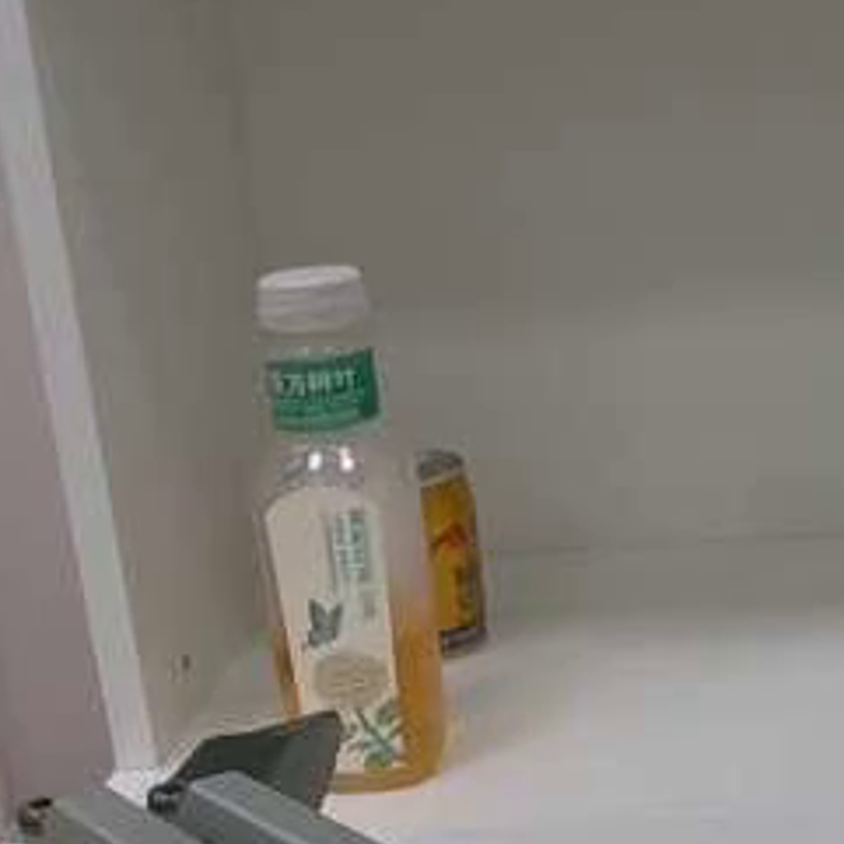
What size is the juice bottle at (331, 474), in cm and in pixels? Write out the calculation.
Actual size ~ 20.1 cm
Endpoints: (302, 271), (376, 785)
Apparent size = sqrt((376 - 302)**2 + (785 - 271)**2) = 519 px
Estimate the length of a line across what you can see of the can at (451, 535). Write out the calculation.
Actual size ~ 9.5 cm
Endpoints: (441, 448), (466, 646)
Apparent size = sqrt((466 - 441)**2 + (646 - 448)**2) = 200 px
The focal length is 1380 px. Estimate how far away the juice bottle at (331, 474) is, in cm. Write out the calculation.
Distance = focal length * actual size / apparent size = 1380 * 20.1 / 519 = 53.4 cm
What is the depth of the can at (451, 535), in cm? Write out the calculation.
Distance = focal length * actual size / apparent size = 1380 * 9.5 / 200 = 65.5 cm
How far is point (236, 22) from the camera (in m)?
0.721
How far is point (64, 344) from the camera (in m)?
0.524
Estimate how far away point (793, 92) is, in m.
0.719
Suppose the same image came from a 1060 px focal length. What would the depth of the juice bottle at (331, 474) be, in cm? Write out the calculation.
Distance = focal length * actual size / apparent size = 1060 * 20.1 / 519 = 41.1 cm
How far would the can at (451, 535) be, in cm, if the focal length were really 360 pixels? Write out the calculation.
Distance = focal length * actual size / apparent size = 360 * 9.5 / 200 = 17.1 cm
